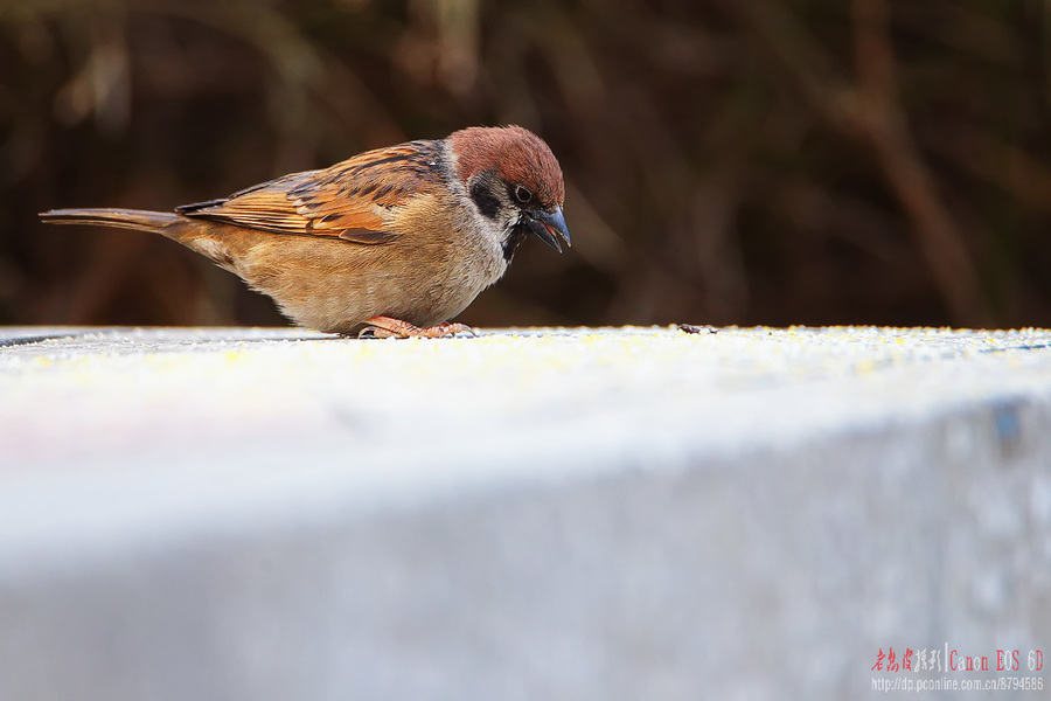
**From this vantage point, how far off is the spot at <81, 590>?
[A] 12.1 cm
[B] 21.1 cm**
[B] 21.1 cm

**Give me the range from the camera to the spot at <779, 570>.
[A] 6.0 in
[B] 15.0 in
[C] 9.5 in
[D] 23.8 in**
[C] 9.5 in

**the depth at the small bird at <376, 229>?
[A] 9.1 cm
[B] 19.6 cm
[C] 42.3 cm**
[C] 42.3 cm

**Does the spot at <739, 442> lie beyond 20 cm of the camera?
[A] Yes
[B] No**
[A] Yes

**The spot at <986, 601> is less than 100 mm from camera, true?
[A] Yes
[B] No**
[B] No

